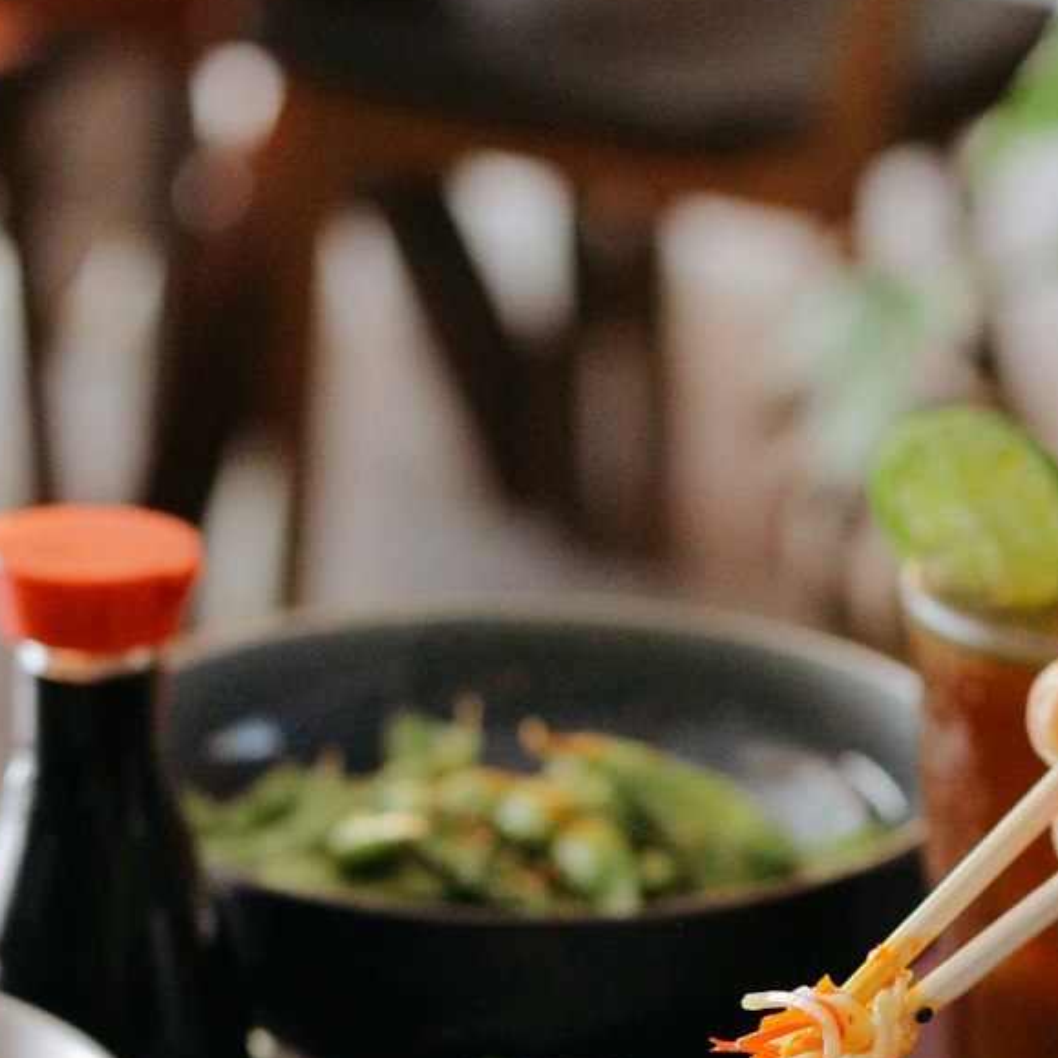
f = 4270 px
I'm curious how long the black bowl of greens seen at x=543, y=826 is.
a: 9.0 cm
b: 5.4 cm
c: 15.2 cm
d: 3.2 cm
c: 15.2 cm
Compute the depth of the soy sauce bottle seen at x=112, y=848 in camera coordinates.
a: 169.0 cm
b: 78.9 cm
b: 78.9 cm
